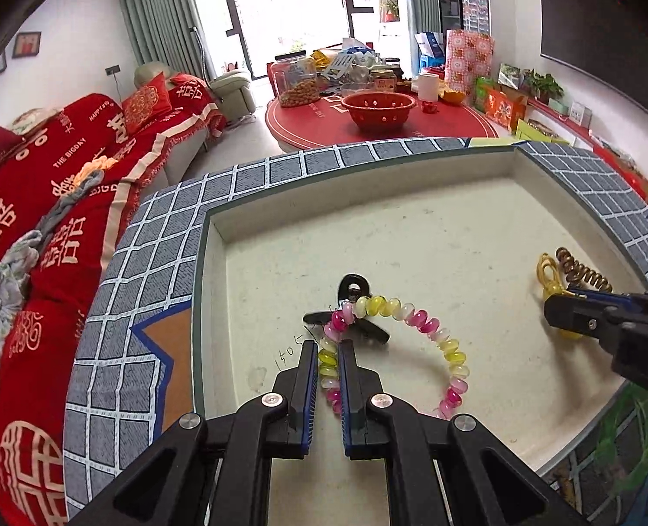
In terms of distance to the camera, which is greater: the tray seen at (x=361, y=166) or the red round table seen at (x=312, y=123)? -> the red round table
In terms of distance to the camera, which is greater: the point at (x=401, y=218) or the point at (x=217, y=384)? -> the point at (x=401, y=218)
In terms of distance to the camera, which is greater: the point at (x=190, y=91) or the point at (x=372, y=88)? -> the point at (x=190, y=91)
